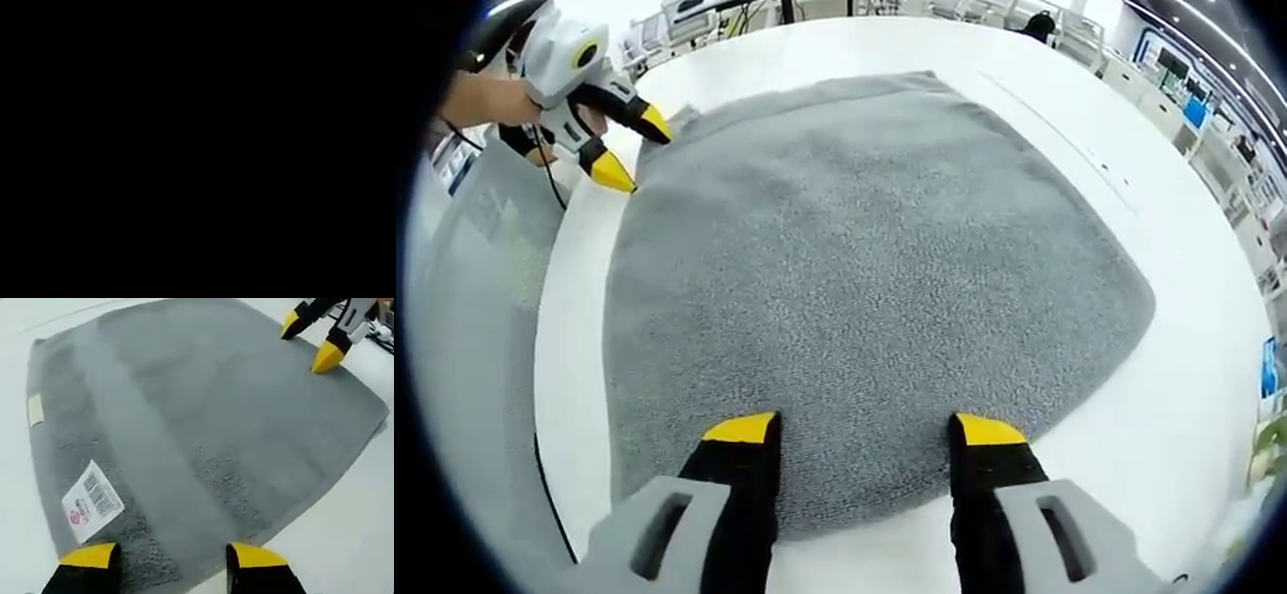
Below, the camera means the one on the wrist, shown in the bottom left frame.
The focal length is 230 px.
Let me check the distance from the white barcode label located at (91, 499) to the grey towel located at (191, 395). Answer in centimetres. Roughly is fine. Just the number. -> 12
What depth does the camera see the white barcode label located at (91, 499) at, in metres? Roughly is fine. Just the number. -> 0.13
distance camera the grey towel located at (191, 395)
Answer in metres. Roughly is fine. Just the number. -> 0.20
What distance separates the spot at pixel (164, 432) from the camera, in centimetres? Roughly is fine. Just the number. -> 17
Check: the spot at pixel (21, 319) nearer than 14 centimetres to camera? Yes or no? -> No
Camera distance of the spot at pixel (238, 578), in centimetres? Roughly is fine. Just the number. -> 8
